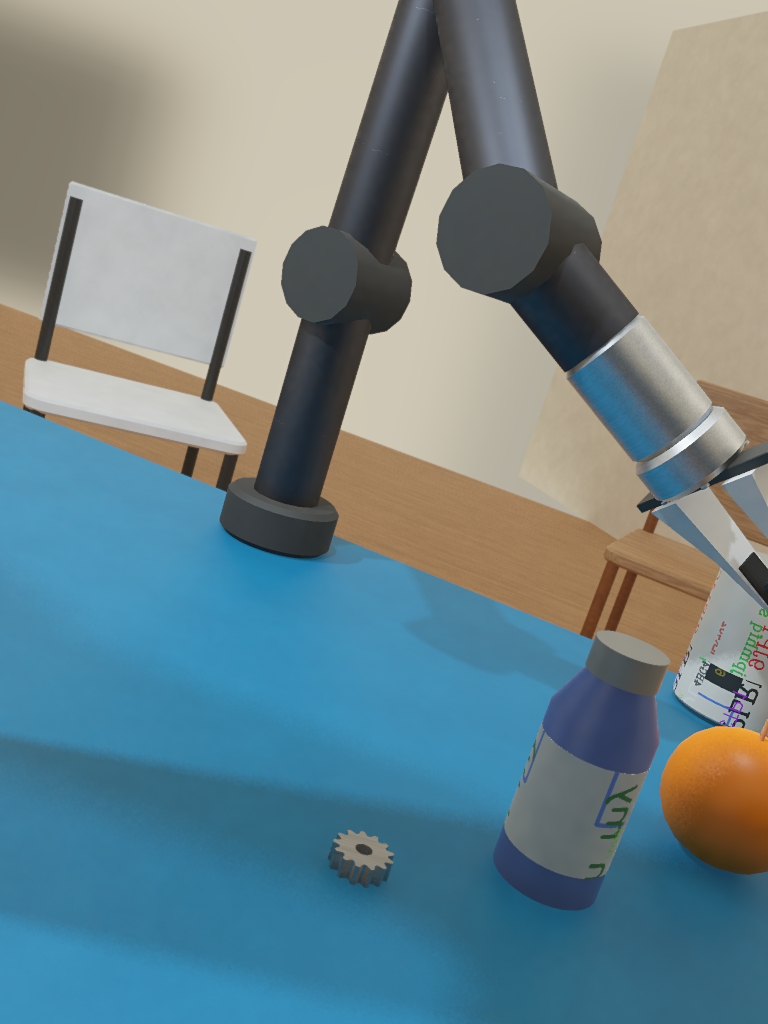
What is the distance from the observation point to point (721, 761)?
441 mm

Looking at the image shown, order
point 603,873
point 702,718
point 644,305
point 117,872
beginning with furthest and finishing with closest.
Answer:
point 644,305
point 702,718
point 603,873
point 117,872

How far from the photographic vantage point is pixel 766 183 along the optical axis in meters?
4.268

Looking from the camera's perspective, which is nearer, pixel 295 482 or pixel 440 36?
pixel 440 36

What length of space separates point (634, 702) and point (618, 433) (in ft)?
0.648

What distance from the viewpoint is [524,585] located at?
11.170 ft

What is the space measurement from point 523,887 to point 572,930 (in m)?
0.024

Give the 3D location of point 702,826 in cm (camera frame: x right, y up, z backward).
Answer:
(14.3, -14.1, -43.8)

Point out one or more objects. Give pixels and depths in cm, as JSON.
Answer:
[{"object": "bottle", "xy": [584, 775], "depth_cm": 37.4}]

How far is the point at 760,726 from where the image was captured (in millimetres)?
638

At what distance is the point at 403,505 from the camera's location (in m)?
4.035

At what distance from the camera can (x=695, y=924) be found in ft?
1.333

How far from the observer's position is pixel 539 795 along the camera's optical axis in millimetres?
385

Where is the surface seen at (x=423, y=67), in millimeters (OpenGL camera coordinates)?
(26, 293, -646)

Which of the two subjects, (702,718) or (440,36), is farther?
(702,718)

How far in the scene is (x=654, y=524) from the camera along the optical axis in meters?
2.423

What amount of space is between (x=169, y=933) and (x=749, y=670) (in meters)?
0.443

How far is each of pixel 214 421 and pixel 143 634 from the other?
1.632 m
